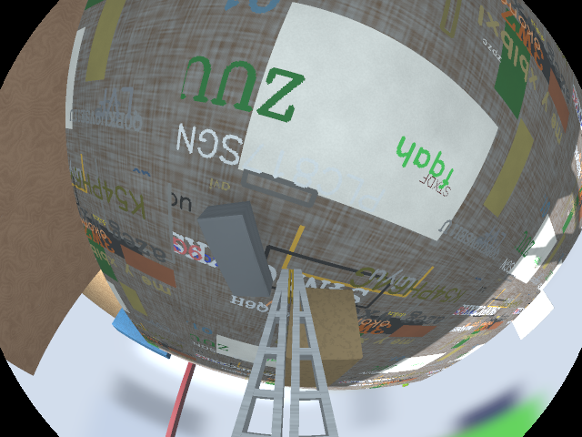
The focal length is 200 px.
How far is the fingertip position from the block seen at (237, 248)? No need to be exact.
=> ~3 cm
you're the gripper. is the box seen at (329, 334) less than 3 cm from your fingertips?
=> No
fingertips to the surface at (398, 75), full move in tool frame pls
No need to be exact.
=> Right: 4 cm, up: 10 cm, forward: 1 cm
Horizontal and vertical move so the jaws point at the surface at (344, 147)? No need to be exact.
=> Right: 2 cm, up: 6 cm
Move the jaws to point at the surface at (486, 189): how far each way? No need to be exact.
=> Right: 12 cm, up: 5 cm
How far must the jaws travel forward to reach the level of the surface at (486, 189)? No need to be exact.
=> ~1 cm
